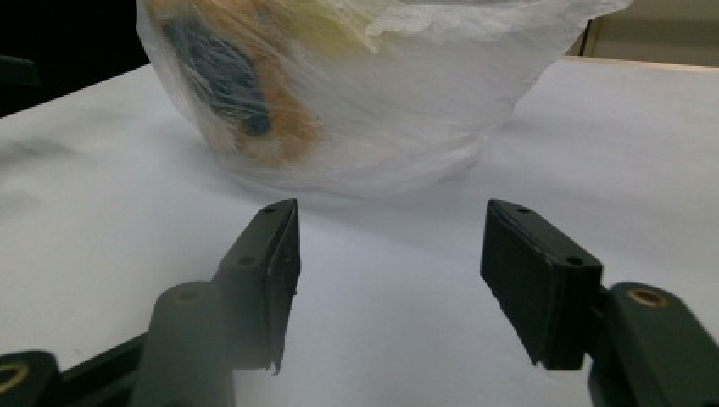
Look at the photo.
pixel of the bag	<365, 94>
